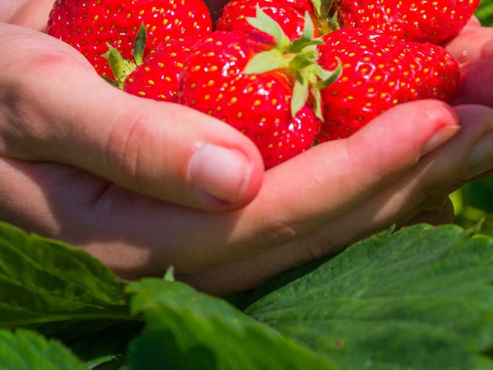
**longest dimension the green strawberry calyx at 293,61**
around 0.031m

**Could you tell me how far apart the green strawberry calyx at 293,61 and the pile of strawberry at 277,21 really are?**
around 0.043m

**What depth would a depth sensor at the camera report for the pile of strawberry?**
around 0.353m

